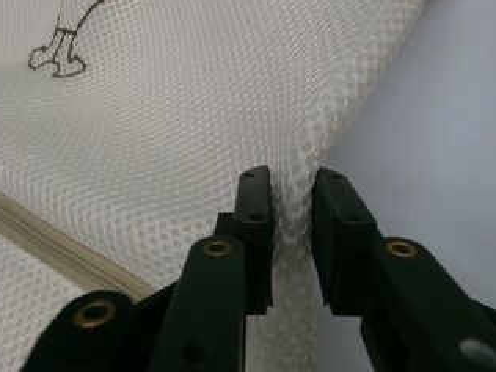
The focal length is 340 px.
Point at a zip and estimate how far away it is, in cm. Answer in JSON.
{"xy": [22, 223], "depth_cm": 14.0}
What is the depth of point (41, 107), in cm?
18.5
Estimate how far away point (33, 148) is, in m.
0.164
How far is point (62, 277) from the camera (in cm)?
11.9
